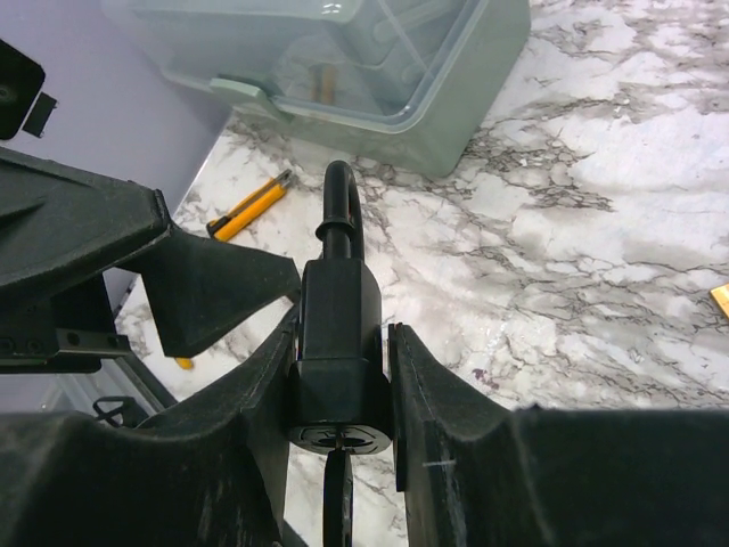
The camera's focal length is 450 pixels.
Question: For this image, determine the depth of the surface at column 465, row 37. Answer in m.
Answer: about 0.348 metres

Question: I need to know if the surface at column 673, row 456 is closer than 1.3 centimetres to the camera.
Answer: no

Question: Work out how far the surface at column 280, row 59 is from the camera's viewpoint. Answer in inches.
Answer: about 14.5 inches

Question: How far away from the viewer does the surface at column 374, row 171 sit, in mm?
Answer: about 498 millimetres

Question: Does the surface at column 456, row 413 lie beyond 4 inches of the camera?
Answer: no

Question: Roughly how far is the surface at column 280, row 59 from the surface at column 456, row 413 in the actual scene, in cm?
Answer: about 36.6 centimetres

